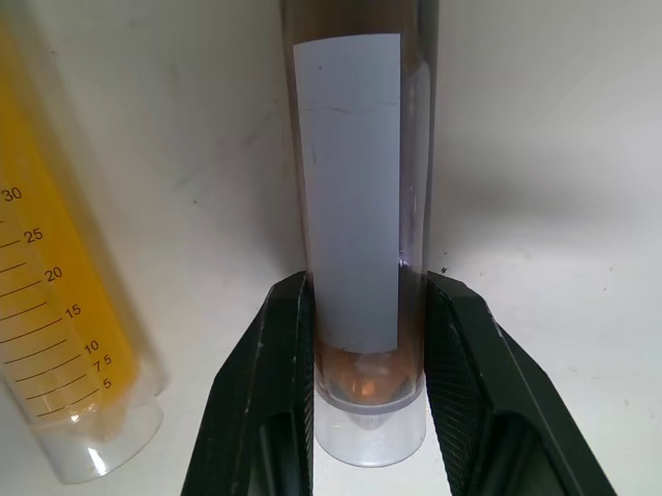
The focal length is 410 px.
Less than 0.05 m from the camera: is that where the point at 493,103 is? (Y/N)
N.
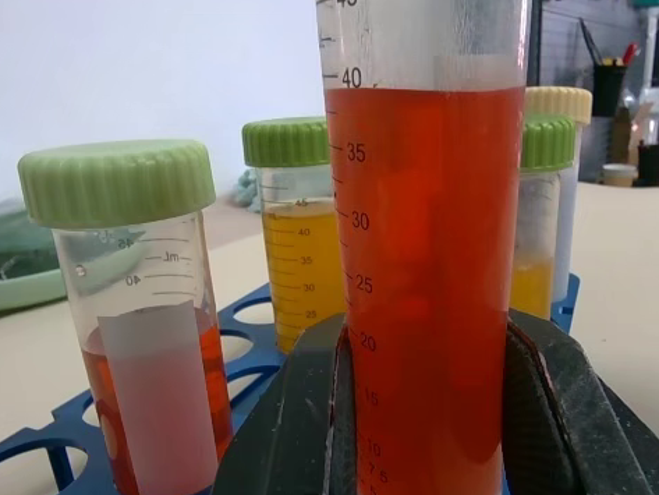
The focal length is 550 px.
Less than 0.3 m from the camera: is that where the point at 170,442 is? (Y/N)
Y.
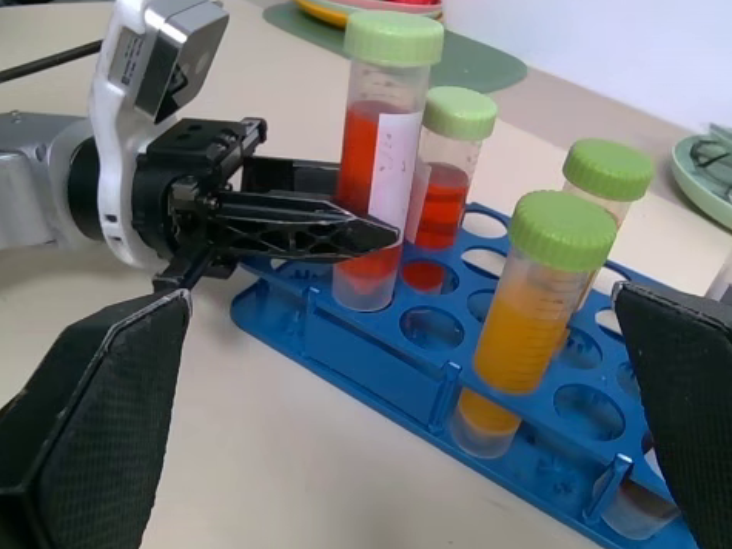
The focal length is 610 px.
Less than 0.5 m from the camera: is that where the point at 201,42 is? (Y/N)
Y.
